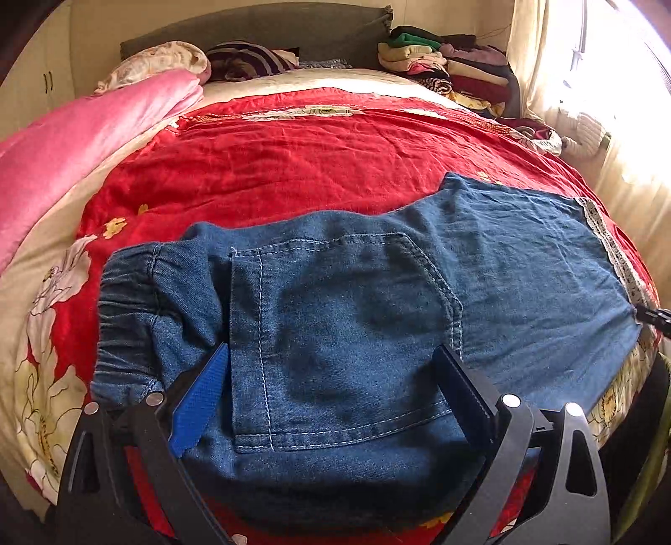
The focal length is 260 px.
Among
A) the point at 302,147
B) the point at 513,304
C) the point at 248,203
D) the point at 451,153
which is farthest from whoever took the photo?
the point at 451,153

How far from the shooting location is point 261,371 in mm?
102

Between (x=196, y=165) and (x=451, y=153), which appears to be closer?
(x=196, y=165)

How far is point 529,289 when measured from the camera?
142mm

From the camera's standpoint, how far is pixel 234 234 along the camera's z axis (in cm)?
14.1

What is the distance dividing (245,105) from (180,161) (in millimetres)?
310

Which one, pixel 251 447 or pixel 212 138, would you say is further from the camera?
pixel 212 138

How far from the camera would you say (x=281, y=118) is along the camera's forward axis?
350 millimetres

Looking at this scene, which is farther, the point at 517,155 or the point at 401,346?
the point at 517,155

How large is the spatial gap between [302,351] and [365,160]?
21.6cm

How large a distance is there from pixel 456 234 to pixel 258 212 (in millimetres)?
144

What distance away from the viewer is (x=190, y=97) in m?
0.576

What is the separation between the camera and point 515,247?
0.528 ft

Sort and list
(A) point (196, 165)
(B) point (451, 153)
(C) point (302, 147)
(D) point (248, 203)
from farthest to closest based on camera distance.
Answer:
(B) point (451, 153) > (C) point (302, 147) > (A) point (196, 165) > (D) point (248, 203)

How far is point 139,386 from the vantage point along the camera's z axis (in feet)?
0.265

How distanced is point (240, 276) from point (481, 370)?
131 mm

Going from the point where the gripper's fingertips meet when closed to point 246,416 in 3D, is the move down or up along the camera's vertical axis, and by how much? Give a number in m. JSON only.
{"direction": "down", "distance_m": 0.022}

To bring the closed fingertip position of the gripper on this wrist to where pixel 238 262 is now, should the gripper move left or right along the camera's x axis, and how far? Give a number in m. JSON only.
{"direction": "left", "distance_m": 0.047}

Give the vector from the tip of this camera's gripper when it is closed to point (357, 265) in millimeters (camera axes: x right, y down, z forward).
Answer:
(12, -41, 4)

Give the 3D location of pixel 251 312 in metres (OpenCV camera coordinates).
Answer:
(-0.037, 0.016, 0.113)

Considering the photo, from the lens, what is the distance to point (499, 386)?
10.6cm

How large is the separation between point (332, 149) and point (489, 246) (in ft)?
0.636

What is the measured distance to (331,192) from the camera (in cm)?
20.7

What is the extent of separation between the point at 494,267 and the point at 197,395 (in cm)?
17.6

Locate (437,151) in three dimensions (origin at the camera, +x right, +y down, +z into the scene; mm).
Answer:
(135, -164, 289)

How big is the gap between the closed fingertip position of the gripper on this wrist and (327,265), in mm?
41

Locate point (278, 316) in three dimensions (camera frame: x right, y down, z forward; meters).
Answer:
(-0.025, 0.018, 0.115)
